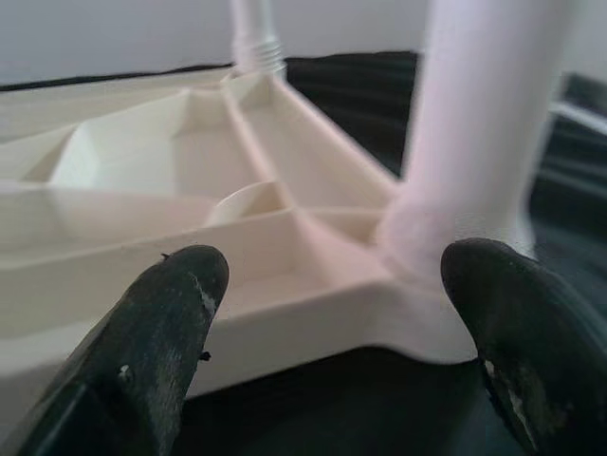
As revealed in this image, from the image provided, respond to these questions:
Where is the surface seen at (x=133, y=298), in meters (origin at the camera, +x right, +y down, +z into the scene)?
(-0.031, 0.014, 0.070)

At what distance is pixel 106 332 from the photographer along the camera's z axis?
0.062 m

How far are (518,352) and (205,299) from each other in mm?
64

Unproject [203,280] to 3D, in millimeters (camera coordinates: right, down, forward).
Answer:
(-23, 13, 86)

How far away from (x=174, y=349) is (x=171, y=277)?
14 mm

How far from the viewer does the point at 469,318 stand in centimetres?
8.8

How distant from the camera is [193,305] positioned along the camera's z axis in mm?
78

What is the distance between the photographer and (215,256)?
97 mm

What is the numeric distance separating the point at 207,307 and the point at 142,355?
2.6 centimetres

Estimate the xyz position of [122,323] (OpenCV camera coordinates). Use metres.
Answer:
(-0.030, 0.017, 0.064)

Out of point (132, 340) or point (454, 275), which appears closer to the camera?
point (132, 340)

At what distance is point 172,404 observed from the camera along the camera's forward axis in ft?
0.228

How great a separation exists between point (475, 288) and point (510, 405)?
2.4cm

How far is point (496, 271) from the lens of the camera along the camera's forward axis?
7.8 cm

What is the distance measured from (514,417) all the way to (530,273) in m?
0.027

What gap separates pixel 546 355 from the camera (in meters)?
0.063

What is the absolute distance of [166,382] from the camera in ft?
0.220

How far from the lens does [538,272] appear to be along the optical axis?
0.072 metres

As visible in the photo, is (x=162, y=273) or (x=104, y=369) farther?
(x=162, y=273)
